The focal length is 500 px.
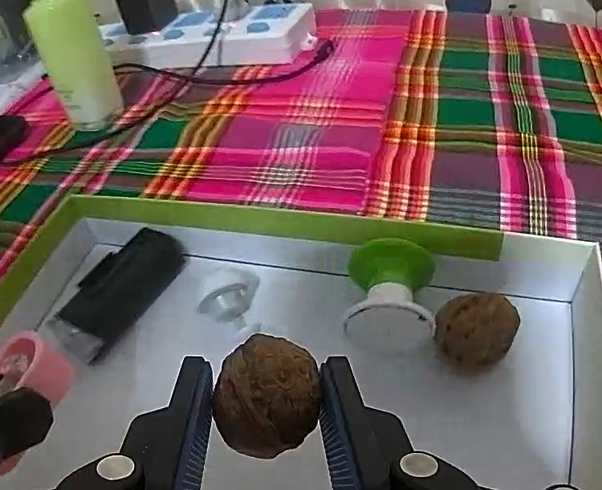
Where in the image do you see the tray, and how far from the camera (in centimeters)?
(589, 345), 14.9 centimeters

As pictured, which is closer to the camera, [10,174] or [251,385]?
[251,385]

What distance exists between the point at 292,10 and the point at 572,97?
0.237 metres

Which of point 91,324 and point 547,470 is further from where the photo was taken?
point 91,324

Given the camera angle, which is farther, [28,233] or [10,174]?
[10,174]

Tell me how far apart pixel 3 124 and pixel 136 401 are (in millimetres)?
309

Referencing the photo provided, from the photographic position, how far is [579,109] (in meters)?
0.278

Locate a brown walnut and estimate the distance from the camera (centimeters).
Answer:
(266, 406), 10.4 centimeters

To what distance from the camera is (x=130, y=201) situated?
21.9 centimetres

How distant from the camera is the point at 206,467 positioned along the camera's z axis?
0.160 metres

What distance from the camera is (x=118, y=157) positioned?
1.019ft

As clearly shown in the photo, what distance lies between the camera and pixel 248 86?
34.9 centimetres

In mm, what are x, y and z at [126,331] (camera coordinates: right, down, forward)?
(-77, 38, 206)

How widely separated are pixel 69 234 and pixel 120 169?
8.0 centimetres

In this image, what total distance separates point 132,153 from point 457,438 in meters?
0.262

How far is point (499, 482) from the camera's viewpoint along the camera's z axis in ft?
0.459

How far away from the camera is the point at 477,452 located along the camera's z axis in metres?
0.149

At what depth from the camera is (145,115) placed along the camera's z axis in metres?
0.343

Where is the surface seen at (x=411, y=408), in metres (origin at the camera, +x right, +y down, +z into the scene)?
(0.040, 0.057, 0.165)
